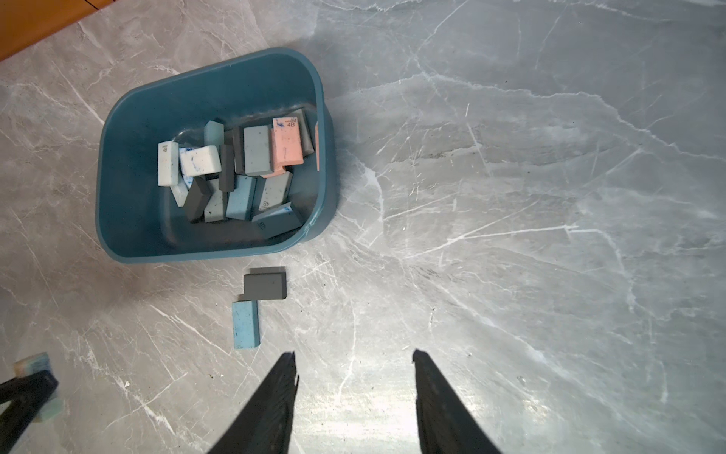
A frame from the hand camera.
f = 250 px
Which of the blue eraser at pixel column 245, row 320 or the blue-grey eraser at pixel column 276, row 221 survives longer if the picture is cropped downward from its top?
the blue eraser
If the camera had to face the dark eraser at pixel column 200, row 191 squarely, which way would it rotate, left or right?
left
